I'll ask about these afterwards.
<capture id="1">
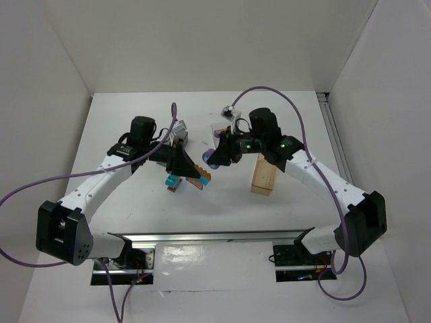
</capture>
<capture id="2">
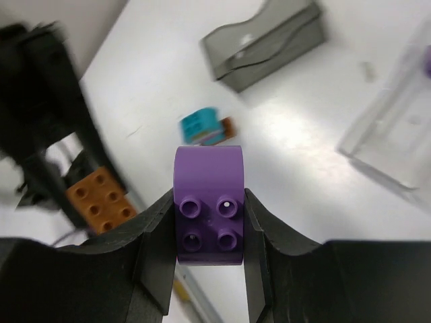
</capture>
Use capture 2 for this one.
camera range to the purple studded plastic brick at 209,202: 11.7 cm
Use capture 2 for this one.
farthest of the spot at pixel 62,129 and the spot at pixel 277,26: The spot at pixel 277,26
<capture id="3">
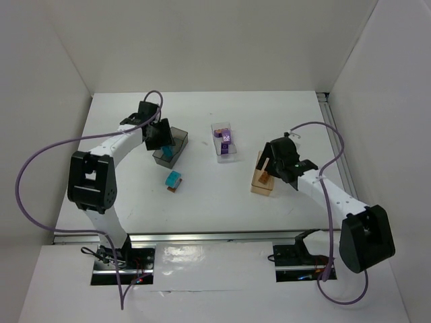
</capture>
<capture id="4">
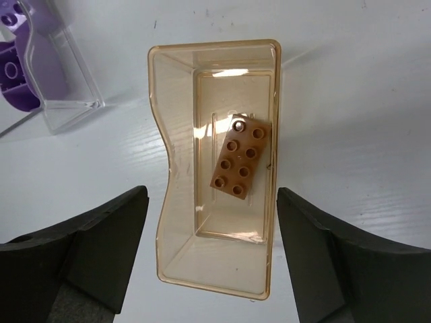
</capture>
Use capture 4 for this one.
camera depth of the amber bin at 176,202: 24.7 cm
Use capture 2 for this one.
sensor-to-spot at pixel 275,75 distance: 39.4 cm
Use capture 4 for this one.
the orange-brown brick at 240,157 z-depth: 20.9 cm
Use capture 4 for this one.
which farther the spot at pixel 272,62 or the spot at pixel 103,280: The spot at pixel 272,62
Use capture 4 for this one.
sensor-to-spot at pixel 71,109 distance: 25.8 cm
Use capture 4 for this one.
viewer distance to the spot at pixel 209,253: 24.7 cm
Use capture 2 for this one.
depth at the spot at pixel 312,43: 36.0 cm
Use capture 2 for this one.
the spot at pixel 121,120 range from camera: 55.9 cm
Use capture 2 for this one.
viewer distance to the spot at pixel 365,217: 30.7 cm
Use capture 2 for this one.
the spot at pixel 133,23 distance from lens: 59.1 cm
